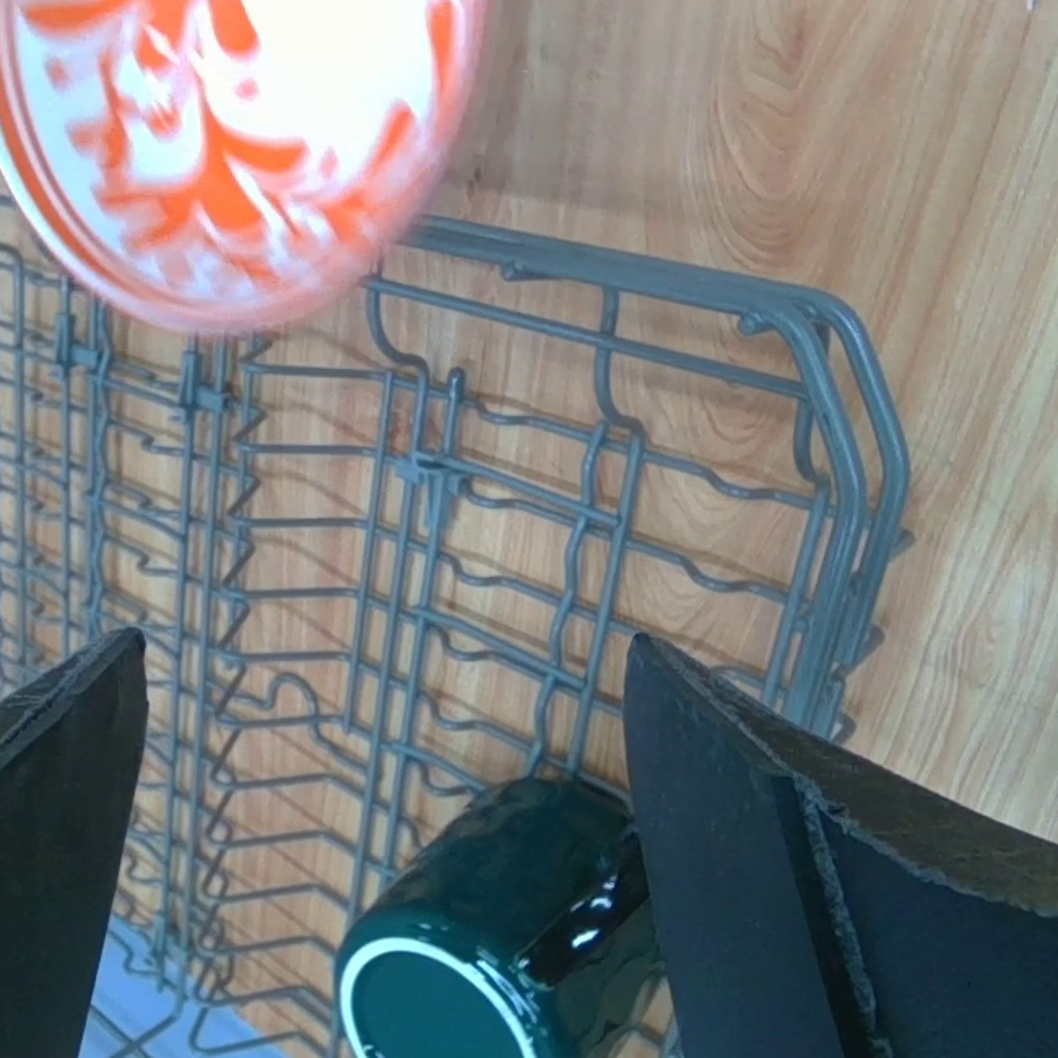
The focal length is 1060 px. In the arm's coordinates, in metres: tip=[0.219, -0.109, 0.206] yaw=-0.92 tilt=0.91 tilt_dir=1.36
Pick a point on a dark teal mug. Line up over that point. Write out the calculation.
Dark teal mug: pixel (501, 943)
Where the gripper would land: (841, 478)
Offset right in the picture ≈ -0.052 m
Offset up in the picture ≈ -0.126 m
Picture right, in the arm's axes = (cos(yaw), sin(yaw)) = (cos(-0.92), sin(-0.92)) = (0.606, -0.796)
Picture up, in the arm's axes = (-sin(yaw), cos(yaw)) = (0.796, 0.606)
Move = offset right * picture right + offset up * picture up = -0.052 * (0.606, -0.796) + (-0.126) * (0.796, 0.606) = (-0.132, -0.035) m
Goal = tip + move = (0.219, -0.109) + (-0.132, -0.035) = (0.087, -0.144) m
Distance to move = sqrt((-0.132)^2 + (-0.035)^2) = 0.137 m
Lined up before moving (within 0.02 m)? 0.137 >= 0.02, so no
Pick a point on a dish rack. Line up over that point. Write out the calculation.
Dish rack: pixel (559, 455)
Where the gripper would land: (841, 478)
Offset right in the picture ≈ -0.092 m
Offset up in the picture ≈ -0.003 m
Picture right, in the arm's axes = (cos(yaw), sin(yaw)) = (cos(-0.92), sin(-0.92)) = (0.606, -0.796)
Picture up, in the arm's axes = (-sin(yaw), cos(yaw)) = (0.796, 0.606)
Move = offset right * picture right + offset up * picture up = -0.092 * (0.606, -0.796) + (-0.003) * (0.796, 0.606) = (-0.058, 0.071) m
Goal = tip + move = (0.219, -0.109) + (-0.058, 0.071) = (0.161, -0.038) m
Distance to move = sqrt((-0.058)^2 + 0.071^2) = 0.092 m
Lined up before moving (within 0.02 m)? 0.092 >= 0.02, so no
